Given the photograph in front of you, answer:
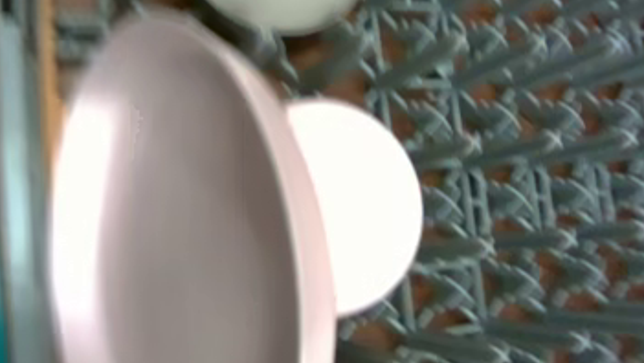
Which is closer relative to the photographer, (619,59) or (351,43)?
(351,43)

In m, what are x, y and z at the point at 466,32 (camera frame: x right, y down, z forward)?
(0.092, -0.097, 0.402)

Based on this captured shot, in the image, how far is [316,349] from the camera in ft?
0.473

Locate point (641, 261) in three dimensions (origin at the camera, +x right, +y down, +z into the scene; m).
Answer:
(0.213, 0.054, 0.432)

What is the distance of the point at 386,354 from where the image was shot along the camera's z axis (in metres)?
0.358

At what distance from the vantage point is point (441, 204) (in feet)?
1.250

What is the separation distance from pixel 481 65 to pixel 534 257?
133 mm

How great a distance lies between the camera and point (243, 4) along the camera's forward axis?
0.296 metres

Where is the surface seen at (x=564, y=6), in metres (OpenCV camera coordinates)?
(0.167, -0.122, 0.443)

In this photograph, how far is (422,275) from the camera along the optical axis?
378 mm

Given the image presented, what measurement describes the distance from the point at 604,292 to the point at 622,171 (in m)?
0.087

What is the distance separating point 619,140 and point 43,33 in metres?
0.380

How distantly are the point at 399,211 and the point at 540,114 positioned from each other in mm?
191

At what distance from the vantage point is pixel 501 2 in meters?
0.424

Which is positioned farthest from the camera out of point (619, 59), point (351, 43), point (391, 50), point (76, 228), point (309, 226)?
point (619, 59)

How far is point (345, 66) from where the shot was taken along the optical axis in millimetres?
358

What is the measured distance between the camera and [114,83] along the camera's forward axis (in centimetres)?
22.5

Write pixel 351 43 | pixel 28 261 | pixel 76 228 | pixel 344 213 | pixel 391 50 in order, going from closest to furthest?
1. pixel 28 261
2. pixel 76 228
3. pixel 344 213
4. pixel 351 43
5. pixel 391 50

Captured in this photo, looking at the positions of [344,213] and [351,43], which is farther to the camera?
[351,43]

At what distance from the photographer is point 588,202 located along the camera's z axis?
42.7 centimetres

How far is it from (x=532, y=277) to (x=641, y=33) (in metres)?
0.213

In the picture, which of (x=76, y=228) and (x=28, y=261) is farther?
(x=76, y=228)

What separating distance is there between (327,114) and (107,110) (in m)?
0.097
